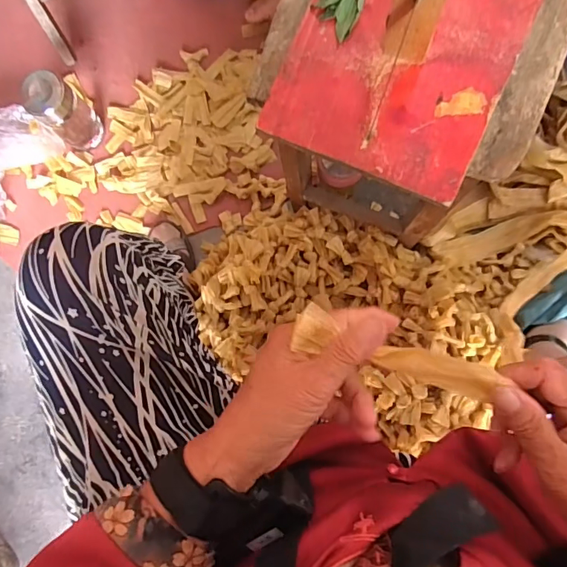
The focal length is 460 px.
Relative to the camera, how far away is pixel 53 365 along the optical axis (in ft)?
1.107

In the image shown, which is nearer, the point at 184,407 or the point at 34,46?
the point at 184,407

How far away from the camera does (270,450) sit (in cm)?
26.5

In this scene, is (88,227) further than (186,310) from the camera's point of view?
No

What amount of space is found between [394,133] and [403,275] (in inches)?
14.18

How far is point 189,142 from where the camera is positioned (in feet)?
2.743

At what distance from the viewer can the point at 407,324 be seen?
667 mm

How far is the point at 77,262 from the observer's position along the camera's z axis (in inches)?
13.57

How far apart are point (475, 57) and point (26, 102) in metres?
0.659

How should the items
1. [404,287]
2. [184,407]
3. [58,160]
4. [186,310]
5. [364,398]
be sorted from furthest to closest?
[58,160] → [404,287] → [186,310] → [184,407] → [364,398]

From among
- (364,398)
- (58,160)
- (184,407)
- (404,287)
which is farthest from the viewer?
(58,160)

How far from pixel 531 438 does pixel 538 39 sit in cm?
30.8

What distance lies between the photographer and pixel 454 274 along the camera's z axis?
0.739 m

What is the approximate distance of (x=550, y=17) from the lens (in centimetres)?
38.7

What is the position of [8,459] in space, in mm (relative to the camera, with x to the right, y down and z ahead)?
(-509, 325, 798)

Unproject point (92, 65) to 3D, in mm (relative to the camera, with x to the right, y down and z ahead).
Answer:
(-366, -415, 888)

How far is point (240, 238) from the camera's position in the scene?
759mm

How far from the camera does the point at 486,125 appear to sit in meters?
0.378

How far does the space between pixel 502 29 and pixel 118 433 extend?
42.8 cm

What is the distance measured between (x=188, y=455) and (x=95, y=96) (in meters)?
0.817

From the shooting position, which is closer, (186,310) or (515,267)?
(186,310)

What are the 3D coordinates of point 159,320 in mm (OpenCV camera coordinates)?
(-102, 31, 371)

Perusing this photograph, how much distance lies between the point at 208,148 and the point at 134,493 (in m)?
0.684
